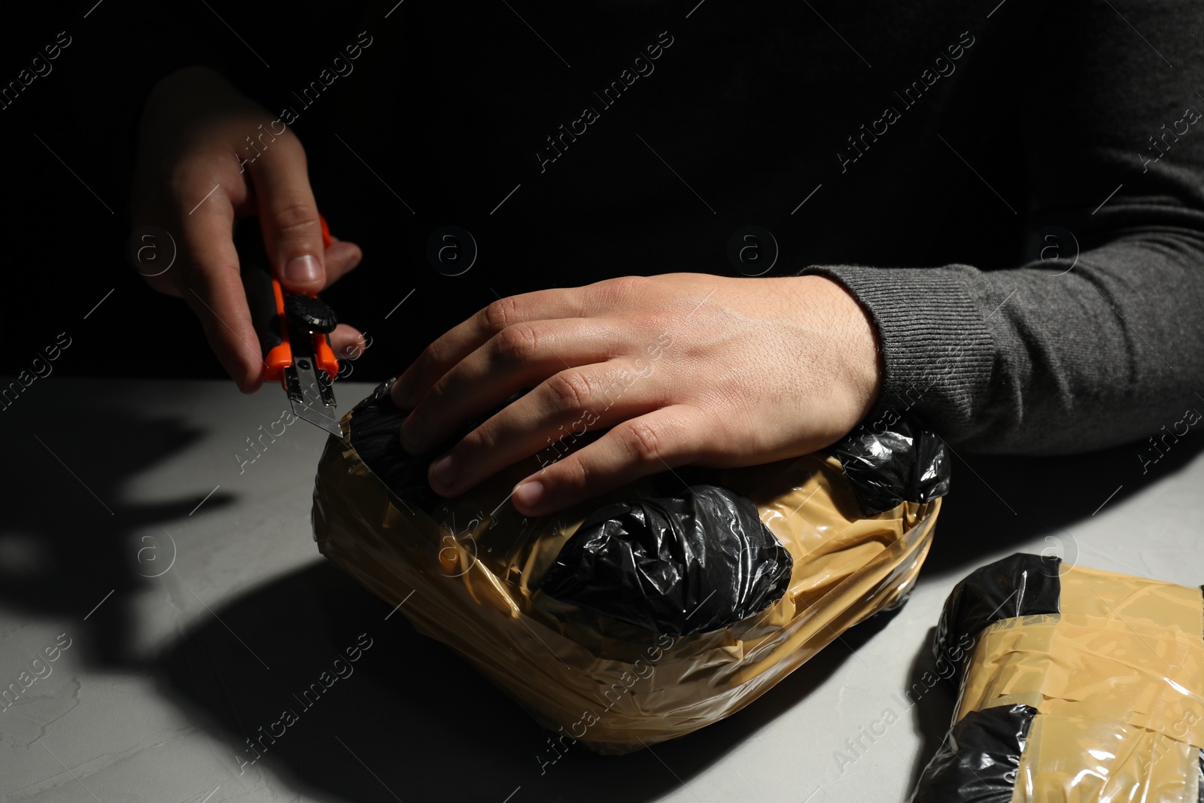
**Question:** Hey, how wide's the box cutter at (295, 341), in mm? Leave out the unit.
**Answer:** 28

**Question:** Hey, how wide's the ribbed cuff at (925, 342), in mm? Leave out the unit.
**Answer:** 71

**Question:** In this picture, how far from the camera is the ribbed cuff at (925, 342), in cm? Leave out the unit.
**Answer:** 38.7

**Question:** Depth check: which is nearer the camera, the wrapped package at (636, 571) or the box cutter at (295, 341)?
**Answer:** wrapped package

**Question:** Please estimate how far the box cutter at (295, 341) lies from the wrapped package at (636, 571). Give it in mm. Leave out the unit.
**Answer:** 157

